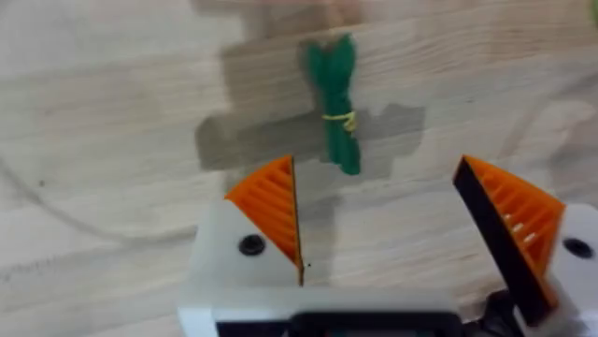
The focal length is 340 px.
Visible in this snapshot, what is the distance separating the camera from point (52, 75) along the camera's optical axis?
0.226m

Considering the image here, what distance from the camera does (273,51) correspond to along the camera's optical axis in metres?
0.251

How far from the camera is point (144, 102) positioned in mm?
243

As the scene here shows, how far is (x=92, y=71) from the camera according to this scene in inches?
9.08

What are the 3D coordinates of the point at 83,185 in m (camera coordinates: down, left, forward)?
(0.010, 0.158, 0.252)

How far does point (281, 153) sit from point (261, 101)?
0.147ft

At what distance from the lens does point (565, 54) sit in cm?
30.1

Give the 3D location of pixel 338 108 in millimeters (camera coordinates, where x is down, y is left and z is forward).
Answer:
(-49, -32, 261)

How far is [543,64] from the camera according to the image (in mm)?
299

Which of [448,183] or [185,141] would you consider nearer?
[185,141]

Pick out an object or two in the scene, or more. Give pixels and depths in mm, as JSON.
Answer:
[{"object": "vegetable", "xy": [337, 110], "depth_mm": 262}]

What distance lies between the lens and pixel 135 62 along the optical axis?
234 millimetres

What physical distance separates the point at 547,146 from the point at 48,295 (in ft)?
1.515

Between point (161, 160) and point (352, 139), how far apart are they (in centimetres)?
15.0

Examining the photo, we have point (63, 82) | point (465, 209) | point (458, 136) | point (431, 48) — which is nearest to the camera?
point (63, 82)

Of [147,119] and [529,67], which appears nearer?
[147,119]

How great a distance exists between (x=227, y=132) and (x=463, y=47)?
0.205m

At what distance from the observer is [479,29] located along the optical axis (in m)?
0.279
